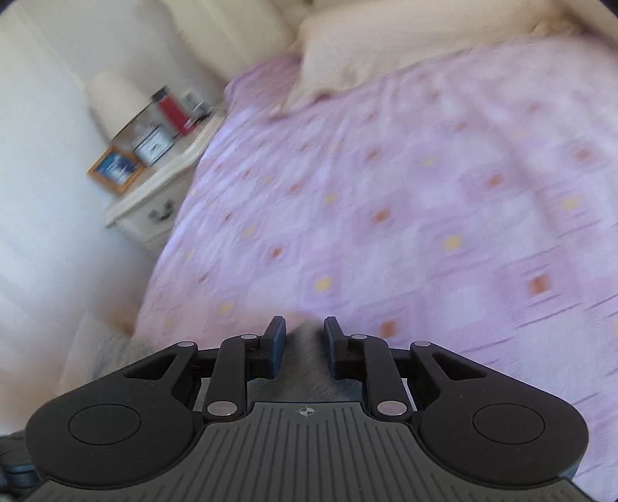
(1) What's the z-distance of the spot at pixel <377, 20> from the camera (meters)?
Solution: 0.347 m.
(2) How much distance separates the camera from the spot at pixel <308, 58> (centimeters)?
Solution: 40.0 cm.
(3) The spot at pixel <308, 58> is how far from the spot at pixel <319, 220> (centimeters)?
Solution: 34.3 cm.
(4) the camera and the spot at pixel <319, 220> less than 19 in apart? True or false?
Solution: True.
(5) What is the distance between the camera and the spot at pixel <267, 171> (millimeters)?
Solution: 342 mm.
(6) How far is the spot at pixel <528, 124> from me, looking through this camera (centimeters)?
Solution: 18.2 cm.
